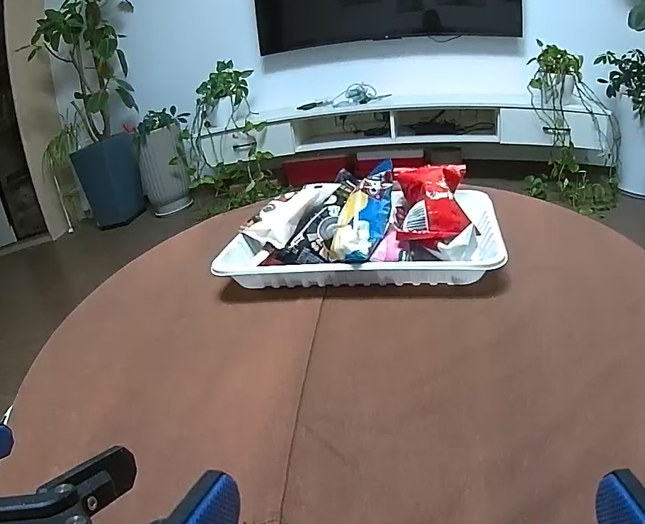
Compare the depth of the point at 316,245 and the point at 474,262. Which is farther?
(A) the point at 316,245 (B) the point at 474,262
(A)
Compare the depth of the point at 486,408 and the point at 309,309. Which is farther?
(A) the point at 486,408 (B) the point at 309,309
(B)
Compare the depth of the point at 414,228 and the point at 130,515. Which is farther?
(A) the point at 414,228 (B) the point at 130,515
(A)
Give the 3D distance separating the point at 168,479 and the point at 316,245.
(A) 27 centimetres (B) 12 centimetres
(A)
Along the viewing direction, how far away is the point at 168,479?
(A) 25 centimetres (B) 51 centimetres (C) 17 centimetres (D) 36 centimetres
(A)
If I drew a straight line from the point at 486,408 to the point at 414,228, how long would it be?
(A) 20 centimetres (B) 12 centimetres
(A)
